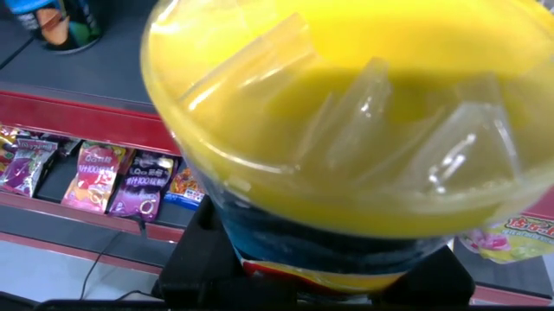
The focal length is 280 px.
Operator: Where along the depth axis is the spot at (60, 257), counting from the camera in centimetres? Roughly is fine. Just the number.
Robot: 101
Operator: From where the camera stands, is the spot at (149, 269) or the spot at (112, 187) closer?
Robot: spot at (112, 187)
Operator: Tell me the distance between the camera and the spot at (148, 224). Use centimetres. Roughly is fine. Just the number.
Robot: 64
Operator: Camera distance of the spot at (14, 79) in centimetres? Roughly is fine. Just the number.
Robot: 30
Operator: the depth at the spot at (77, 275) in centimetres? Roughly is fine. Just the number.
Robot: 99
